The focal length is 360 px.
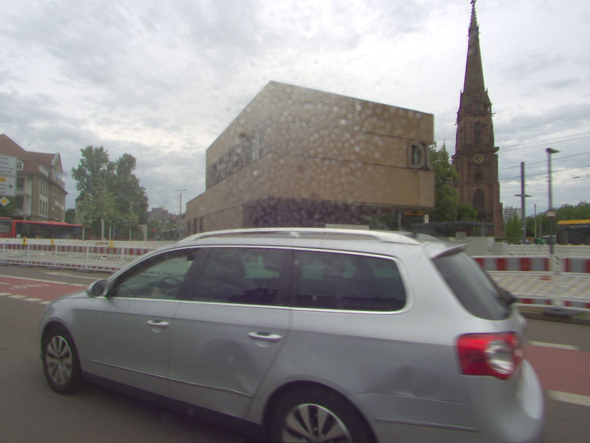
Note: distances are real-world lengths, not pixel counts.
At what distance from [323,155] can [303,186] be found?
1.71 m

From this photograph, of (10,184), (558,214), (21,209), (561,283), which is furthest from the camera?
(21,209)

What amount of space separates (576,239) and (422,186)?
54.5 feet

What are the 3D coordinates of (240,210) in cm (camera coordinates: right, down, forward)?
(-277, -51, 1843)

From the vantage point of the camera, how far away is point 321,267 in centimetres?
227

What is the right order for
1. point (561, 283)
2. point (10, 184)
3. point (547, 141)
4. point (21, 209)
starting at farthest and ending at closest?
point (21, 209), point (10, 184), point (547, 141), point (561, 283)

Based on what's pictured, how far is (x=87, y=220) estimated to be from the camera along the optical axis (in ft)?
119

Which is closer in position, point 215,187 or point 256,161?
point 256,161

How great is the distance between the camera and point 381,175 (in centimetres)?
1734

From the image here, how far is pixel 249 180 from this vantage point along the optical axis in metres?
17.3

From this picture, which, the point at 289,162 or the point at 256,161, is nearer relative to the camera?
the point at 289,162

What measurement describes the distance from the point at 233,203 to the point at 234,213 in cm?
56

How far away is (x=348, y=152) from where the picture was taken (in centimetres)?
1658

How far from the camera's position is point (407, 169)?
1803cm

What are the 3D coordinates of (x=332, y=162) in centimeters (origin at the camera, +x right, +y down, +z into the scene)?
(165, -253, 1622)

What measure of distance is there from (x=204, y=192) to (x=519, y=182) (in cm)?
2336

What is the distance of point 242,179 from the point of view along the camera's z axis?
18269 mm

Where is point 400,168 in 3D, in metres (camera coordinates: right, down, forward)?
(5.13, -2.48, 17.90)

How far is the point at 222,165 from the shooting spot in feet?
72.5

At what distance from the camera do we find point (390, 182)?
17.6 m

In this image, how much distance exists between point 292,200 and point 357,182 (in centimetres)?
348

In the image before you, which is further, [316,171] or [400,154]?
[400,154]

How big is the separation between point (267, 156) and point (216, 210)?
9.40m
